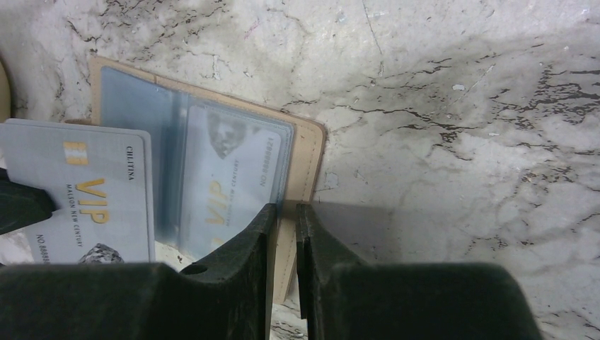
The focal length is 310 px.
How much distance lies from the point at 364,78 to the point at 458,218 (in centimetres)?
6.7

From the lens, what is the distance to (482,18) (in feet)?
0.329

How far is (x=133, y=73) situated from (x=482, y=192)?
19.0cm

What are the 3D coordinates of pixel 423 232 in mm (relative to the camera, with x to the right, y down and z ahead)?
(51, 26, 130)

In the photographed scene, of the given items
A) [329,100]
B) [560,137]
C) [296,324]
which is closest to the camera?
[560,137]

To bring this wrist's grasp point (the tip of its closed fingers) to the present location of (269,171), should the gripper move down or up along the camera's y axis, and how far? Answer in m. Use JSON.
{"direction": "up", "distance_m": 0.019}

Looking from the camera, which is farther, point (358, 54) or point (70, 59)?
point (70, 59)

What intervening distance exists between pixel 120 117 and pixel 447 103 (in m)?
0.180

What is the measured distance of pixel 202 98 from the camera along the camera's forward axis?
158mm

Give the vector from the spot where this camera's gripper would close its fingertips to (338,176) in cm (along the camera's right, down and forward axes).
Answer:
(2.3, -1.7, -1.0)

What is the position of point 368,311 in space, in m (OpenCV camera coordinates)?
(0.007, 0.014, 0.031)

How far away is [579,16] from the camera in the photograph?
90mm

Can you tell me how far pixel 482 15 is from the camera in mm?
100

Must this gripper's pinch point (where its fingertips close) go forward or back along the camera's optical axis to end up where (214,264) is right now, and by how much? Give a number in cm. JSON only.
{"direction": "back", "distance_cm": 7.3}

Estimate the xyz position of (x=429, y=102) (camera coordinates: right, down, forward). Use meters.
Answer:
(0.048, -0.026, 0.115)

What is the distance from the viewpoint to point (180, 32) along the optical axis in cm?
15.5

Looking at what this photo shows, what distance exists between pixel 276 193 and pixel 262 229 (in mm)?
47

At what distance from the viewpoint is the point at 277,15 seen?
0.131 meters

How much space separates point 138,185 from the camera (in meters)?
0.147

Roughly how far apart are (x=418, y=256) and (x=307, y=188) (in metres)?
0.058

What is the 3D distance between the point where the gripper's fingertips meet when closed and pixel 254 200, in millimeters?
20

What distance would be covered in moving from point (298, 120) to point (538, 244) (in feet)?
0.347

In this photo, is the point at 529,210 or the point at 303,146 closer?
the point at 529,210

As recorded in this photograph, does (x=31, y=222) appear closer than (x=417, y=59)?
No

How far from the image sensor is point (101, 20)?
177mm

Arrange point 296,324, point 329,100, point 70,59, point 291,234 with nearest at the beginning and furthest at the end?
point 329,100
point 291,234
point 296,324
point 70,59

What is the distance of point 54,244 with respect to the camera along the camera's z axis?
154mm
